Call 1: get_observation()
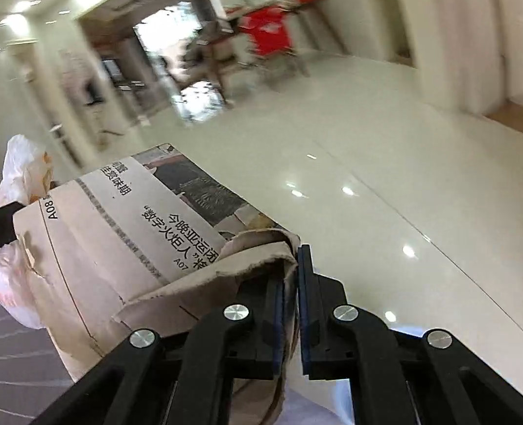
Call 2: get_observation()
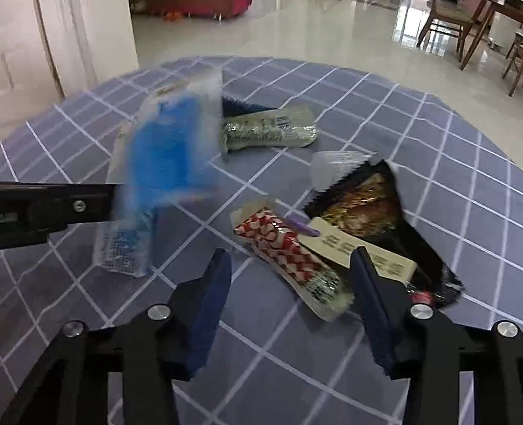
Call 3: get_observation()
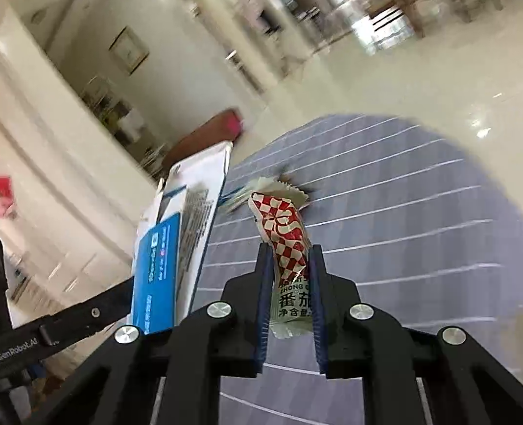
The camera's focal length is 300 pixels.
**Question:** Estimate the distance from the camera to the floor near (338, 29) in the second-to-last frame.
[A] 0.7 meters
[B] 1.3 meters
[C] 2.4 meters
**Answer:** [C] 2.4 meters

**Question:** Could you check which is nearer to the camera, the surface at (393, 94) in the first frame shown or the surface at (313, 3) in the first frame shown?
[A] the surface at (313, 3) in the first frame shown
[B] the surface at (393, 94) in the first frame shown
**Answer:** [B] the surface at (393, 94) in the first frame shown

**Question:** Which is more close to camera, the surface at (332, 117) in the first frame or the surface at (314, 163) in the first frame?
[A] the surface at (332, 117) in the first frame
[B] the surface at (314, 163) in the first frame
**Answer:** [B] the surface at (314, 163) in the first frame

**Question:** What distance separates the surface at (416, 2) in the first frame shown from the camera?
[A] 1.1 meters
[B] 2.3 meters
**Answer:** [A] 1.1 meters

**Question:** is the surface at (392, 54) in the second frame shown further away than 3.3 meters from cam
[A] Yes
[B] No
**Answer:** [B] No

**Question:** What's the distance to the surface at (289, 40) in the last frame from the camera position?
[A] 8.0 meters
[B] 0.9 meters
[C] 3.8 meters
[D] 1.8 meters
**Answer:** [C] 3.8 meters

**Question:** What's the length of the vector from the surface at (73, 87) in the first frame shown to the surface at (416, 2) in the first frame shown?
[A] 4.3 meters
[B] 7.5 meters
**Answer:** [A] 4.3 meters

